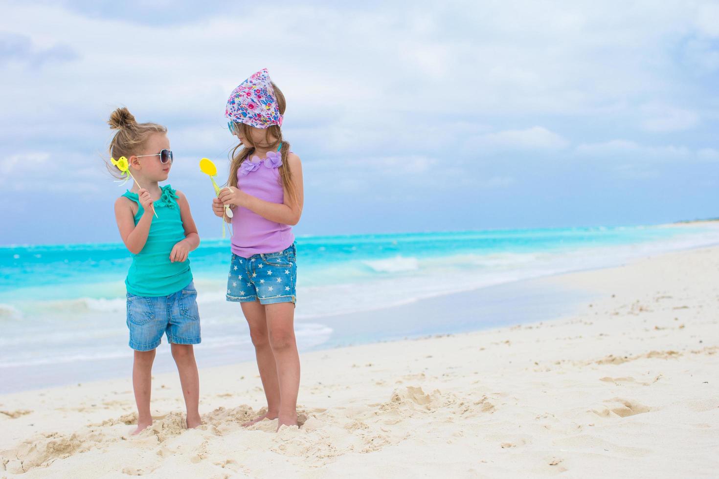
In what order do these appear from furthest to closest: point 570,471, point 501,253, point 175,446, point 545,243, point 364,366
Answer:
1. point 545,243
2. point 501,253
3. point 364,366
4. point 175,446
5. point 570,471

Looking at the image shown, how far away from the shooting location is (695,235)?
3659 cm

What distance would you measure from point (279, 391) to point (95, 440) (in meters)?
1.01

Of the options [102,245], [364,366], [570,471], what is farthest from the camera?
[102,245]

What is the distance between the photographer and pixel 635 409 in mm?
2875

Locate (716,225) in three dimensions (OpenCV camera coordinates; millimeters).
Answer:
(37559, -1465, 59219)

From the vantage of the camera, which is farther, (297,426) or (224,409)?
(224,409)

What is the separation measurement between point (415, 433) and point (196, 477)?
1.01 metres

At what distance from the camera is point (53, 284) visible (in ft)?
50.5

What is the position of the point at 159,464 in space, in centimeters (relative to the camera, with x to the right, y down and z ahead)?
(-90, 101, 253)

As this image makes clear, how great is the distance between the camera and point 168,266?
3.03 metres

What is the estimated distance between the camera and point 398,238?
71.2 m

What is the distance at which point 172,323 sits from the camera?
10.1 ft

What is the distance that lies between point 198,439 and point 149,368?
1.88 ft

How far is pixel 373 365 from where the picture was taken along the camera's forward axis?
534 centimetres

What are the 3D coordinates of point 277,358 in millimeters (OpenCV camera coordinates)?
(-439, 634, 2998)

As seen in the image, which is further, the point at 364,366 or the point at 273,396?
the point at 364,366

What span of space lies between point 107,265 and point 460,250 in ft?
60.2

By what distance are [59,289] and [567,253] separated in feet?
64.5

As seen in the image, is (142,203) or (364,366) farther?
(364,366)

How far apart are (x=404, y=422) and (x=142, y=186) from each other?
1891mm

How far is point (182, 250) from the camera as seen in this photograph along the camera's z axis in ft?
9.83

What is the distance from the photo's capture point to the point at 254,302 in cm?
307
